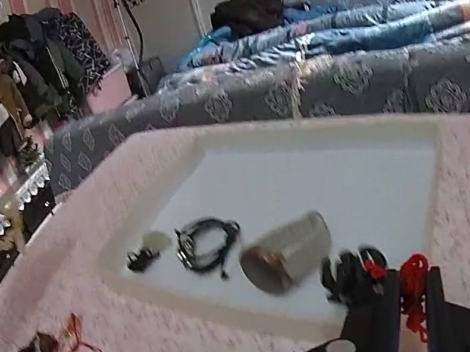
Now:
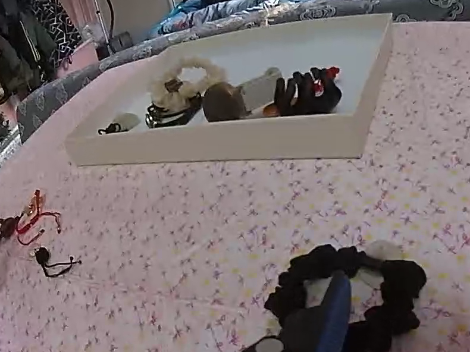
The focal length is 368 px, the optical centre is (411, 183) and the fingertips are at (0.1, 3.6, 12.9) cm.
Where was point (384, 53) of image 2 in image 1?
[435, 182]
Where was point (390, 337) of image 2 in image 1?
out of view
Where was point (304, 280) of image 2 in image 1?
out of view
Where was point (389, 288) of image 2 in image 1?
out of view
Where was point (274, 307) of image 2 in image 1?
out of view
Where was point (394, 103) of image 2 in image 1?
[449, 265]
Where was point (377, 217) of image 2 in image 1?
out of view
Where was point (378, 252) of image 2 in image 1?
out of view
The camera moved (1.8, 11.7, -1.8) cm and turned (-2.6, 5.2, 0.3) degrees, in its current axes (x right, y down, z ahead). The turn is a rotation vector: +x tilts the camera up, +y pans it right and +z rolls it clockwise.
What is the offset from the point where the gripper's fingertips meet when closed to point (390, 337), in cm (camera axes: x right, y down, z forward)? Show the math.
In image 1: out of view, so can't triangulate
Estimated depth ≈ 14.0 cm
Right of the camera ≈ -0.8 cm
Down from the camera ≈ 6.2 cm
Offset = (right, down, depth) - fingertips = (-0.8, 6.2, 14.0) - (0.1, 3.6, 12.9) = (-0.9, 2.6, 1.1) cm
Is that point where the fingertips would close? no
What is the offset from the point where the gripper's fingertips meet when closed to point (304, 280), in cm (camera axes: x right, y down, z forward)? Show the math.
In image 1: out of view, so can't triangulate
Estimated depth ≈ 16.1 cm
Right of the camera ≈ -4.9 cm
Down from the camera ≈ 4.5 cm
Offset = (right, down, depth) - fingertips = (-4.9, 4.5, 16.1) - (0.1, 3.6, 12.9) = (-5.0, 0.9, 3.2) cm
Is that point where the fingertips would close? no
